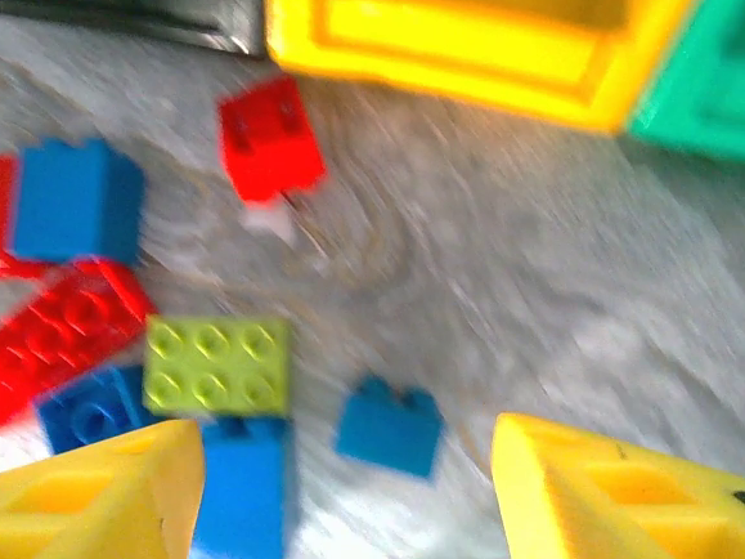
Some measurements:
The small blue brick @ (387, 425) lies ahead of the gripper tips, along the gripper axis, by 4.6 cm.
The lateral move that lines the hand up with the yellow-green brick @ (215, 363) is 4.4 cm left.
Measured left/right from the fingertips, the small blue brick @ (387, 425) sits 1.3 cm right.
The fingertips would come level with the yellow-green brick @ (215, 363) after a forward move of 6.9 cm.
